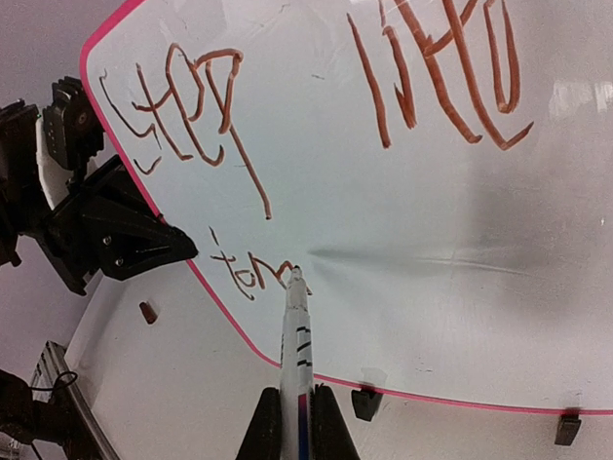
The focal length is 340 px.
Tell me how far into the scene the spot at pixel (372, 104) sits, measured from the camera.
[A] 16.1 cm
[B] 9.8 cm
[B]
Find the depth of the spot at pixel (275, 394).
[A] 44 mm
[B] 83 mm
[B]
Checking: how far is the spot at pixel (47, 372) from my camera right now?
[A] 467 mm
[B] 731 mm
[A]
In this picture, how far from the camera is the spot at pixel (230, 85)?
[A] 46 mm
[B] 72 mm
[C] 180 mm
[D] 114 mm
[D]
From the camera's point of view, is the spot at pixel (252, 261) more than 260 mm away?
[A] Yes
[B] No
[B]
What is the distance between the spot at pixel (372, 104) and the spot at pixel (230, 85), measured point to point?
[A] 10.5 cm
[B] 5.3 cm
[B]
